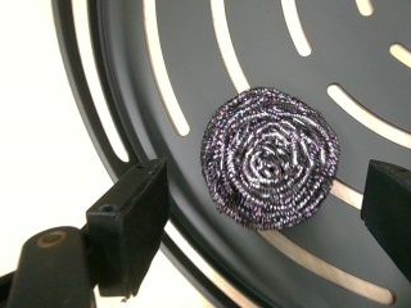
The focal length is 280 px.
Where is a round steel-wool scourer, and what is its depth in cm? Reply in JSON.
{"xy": [270, 157], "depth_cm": 11.1}
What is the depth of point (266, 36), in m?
0.155
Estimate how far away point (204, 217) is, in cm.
15.0
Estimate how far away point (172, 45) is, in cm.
15.9
